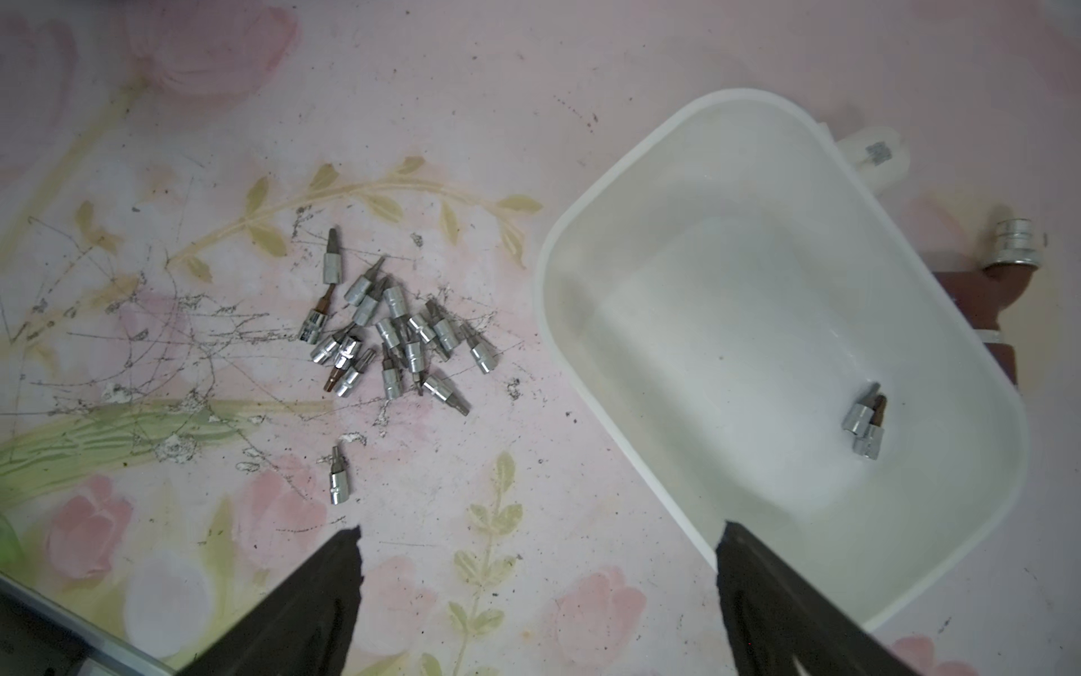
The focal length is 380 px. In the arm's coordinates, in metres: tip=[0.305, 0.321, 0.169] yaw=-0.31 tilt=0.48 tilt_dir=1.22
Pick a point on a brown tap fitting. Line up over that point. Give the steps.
Brown tap fitting: pixel (977, 294)
Spot straight below the gripper: (532, 417)
Error right in the picture ~ 0.261 m
Error up in the picture ~ 0.074 m
Picture right, in the arm's axes = (cos(yaw), sin(yaw)) = (cos(-0.31), sin(-0.31)) = (0.952, -0.305)
Picture up, in the arm's axes = (-sin(yaw), cos(yaw)) = (0.305, 0.952)
Move = error right * picture right + error up * picture up = 0.261 * (0.952, -0.305) + 0.074 * (0.305, 0.952) = (0.271, -0.009) m
Goal = tip + move = (0.305, 0.321) + (0.271, -0.009) = (0.576, 0.312) m
Length of the move = sqrt(0.271**2 + (-0.009)**2) = 0.271 m
Lined up already (within 0.02 m)? 0.271 >= 0.02, so no
